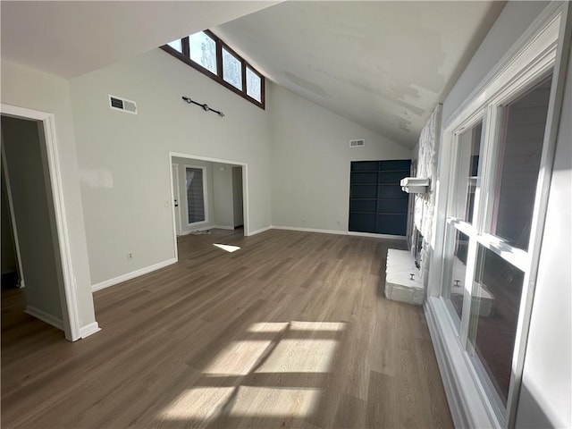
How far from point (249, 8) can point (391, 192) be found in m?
5.72

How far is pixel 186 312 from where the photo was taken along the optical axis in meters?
2.59

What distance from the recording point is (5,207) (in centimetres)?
330

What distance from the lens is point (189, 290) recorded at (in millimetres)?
3104

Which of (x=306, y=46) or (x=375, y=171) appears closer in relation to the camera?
(x=306, y=46)

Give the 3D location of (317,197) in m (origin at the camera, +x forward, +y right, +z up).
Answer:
(6.97, 0.95, 0.52)

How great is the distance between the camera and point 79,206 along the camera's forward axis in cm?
211

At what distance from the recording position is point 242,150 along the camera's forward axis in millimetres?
6023

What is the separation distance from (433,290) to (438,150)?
1.48 m

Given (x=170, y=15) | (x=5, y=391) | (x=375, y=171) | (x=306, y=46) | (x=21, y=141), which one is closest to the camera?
(x=170, y=15)

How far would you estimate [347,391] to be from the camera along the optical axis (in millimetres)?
1591

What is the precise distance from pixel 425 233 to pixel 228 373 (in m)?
2.57

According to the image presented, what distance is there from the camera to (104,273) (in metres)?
3.19

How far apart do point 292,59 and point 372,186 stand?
4.00 meters

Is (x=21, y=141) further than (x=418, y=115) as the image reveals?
No

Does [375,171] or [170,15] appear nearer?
[170,15]

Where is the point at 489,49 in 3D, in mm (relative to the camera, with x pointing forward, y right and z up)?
(1296, 1134, 919)

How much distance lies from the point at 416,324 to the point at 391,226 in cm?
419

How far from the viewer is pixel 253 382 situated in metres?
1.67

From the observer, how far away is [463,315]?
1.70m

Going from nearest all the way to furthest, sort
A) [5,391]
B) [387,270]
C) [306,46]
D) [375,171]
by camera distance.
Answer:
1. [5,391]
2. [306,46]
3. [387,270]
4. [375,171]

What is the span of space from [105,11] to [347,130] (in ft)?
19.7

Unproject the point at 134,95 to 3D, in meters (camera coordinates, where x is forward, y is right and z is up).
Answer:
(3.46, -2.26, 1.78)
